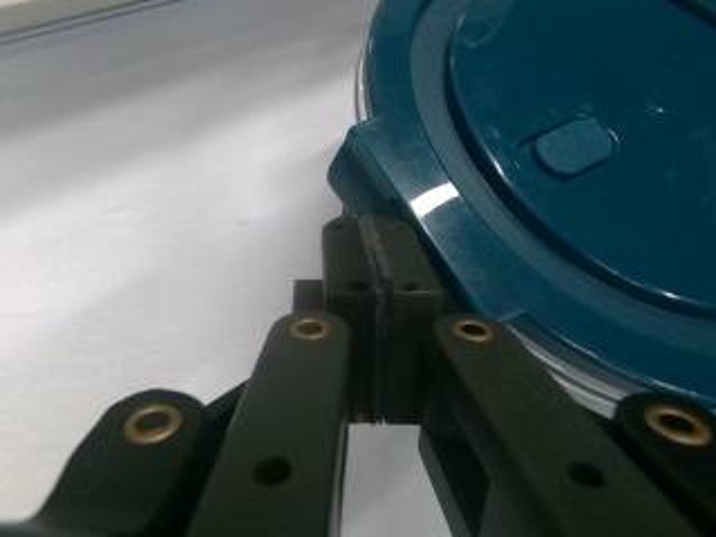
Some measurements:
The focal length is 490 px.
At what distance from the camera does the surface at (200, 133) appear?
About 17.2 centimetres
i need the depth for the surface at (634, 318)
About 10.5 centimetres
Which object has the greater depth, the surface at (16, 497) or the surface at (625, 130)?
The surface at (625, 130)
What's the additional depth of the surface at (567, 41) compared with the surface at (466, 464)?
About 7.2 centimetres
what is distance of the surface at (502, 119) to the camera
About 12.4 centimetres
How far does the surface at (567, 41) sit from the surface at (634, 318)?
About 8.8 centimetres
